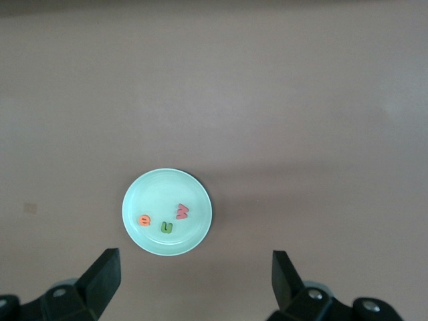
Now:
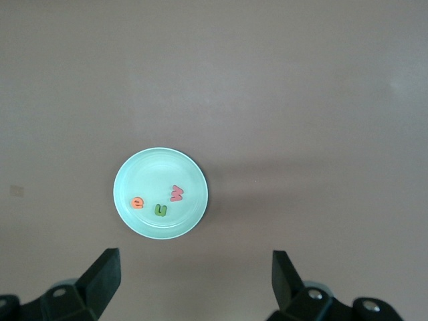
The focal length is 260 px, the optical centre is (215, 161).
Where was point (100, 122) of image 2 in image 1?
[110, 143]
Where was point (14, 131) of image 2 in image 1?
[29, 152]
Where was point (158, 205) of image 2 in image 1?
[164, 223]
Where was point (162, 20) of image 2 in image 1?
[170, 49]
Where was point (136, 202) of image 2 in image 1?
[143, 220]
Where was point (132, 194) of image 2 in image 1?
[140, 212]
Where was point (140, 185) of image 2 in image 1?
[148, 203]
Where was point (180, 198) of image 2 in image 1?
[186, 216]
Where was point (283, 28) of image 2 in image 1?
[283, 57]
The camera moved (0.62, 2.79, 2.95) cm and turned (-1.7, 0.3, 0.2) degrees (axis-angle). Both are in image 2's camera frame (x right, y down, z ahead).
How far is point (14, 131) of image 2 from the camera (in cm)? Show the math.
Same point in image 1: (29, 152)
Lens distortion: small
With the camera's turn undone = (29, 152) rotated by (1.7, -0.3, -0.2) degrees = (27, 145)
Shift in y = 145 − 131 = 14 px
Pixels from centre = 145 − 161 = -16 px
Depth = (focal length × move down − pixels from centre × move ahead) / shift = (260 × 2.79 − (-16) × 2.95) / 14 = (725.4 − (-47.2)) / 14 = 772.6 / 14 = 55.2 cm
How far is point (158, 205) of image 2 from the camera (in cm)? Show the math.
Same point in image 1: (164, 223)
Lens distortion: small
With the camera's turn undone = (164, 223) rotated by (1.7, -0.3, -0.2) degrees = (163, 215)
Shift in y = 215 − 205 = 10 px
Pixels from centre = 215 − 161 = 54 px
Depth = (focal length × move down − pixels from centre × move ahead) / shift = (260 × 2.79 − 54 × 2.95) / 10 = (725.4 − 159.3) / 10 = 566.1 / 10 = 56.6 cm
